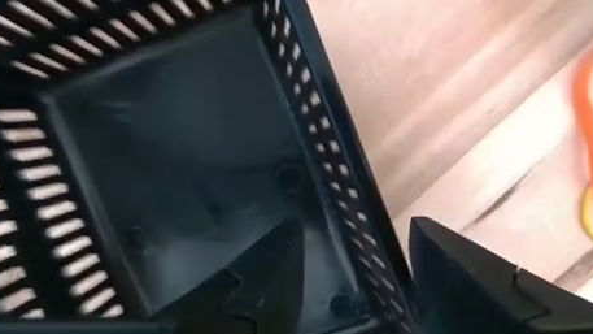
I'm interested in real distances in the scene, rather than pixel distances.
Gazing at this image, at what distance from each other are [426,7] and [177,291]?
14.4 centimetres

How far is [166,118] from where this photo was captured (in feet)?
0.530

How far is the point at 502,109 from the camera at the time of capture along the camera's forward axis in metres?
0.155

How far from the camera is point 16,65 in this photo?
14.1 cm

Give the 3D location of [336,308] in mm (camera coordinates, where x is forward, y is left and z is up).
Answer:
(163, -16, -55)

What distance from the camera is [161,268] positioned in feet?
0.546

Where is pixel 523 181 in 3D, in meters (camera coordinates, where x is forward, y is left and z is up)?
(0.157, -0.088, -0.006)

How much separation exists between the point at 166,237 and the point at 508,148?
0.136 meters

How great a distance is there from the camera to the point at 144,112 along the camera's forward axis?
16.2 cm

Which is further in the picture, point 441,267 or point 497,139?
point 497,139

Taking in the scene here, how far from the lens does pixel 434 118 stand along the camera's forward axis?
15.7 centimetres

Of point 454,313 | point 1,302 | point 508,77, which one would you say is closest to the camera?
point 454,313

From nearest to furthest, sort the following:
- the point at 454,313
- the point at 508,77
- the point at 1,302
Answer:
the point at 454,313, the point at 1,302, the point at 508,77

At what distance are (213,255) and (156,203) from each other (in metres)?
0.030

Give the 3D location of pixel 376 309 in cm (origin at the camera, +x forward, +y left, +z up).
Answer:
(15.6, -3.0, -5.3)

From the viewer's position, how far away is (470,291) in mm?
69

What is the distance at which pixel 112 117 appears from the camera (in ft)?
0.534

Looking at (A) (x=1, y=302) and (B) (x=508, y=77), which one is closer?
(A) (x=1, y=302)

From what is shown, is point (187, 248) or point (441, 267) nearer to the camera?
point (441, 267)

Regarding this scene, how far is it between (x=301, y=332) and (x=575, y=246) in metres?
0.112

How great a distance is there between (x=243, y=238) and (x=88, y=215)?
0.193 ft

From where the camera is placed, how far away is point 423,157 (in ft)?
0.521

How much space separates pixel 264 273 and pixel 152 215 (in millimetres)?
104
